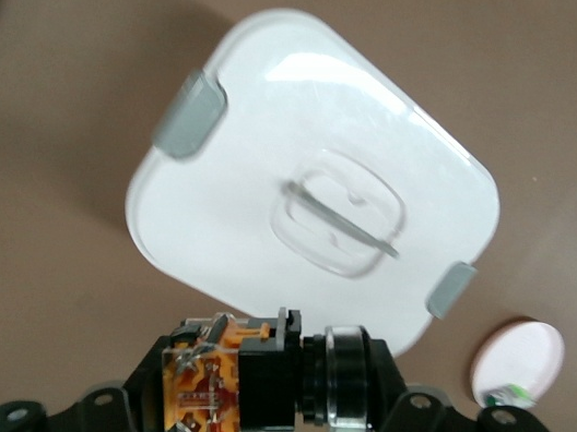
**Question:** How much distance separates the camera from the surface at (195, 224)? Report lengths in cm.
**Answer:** 34.0 centimeters.

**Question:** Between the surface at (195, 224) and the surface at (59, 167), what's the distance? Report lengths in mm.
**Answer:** 200 millimeters.

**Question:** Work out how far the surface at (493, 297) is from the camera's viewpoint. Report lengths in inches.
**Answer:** 26.3 inches.

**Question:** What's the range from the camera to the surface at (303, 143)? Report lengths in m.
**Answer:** 0.343 meters.

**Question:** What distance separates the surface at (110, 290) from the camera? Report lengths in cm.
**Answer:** 49.7 centimeters.

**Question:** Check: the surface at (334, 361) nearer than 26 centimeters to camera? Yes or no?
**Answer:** Yes.

